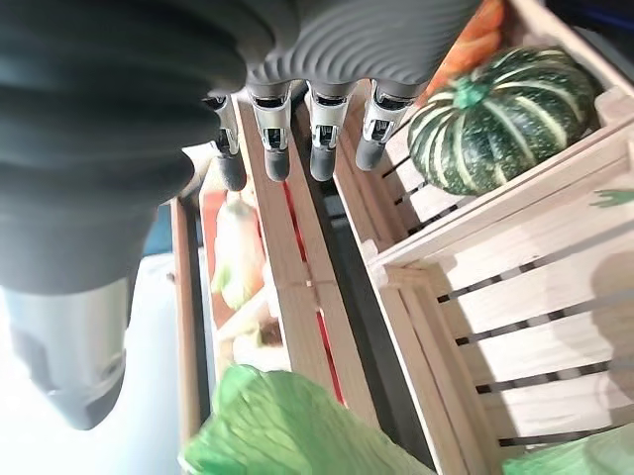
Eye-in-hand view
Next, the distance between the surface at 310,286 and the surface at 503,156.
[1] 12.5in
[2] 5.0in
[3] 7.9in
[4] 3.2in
1
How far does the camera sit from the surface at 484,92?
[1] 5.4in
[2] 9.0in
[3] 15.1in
3
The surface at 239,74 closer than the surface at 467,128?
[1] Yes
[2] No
1
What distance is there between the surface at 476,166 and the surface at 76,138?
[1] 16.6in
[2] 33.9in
1
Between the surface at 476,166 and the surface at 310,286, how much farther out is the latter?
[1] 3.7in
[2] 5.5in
2
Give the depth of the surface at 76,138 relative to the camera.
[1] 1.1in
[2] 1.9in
2
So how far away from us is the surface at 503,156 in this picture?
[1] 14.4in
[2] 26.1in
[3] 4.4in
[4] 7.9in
1
